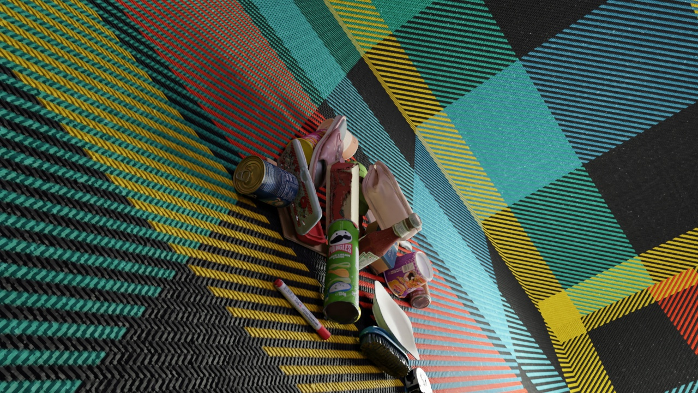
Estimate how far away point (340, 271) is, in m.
0.990
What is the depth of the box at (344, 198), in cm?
115.4
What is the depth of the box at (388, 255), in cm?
131.2
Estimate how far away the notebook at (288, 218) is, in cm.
109.4
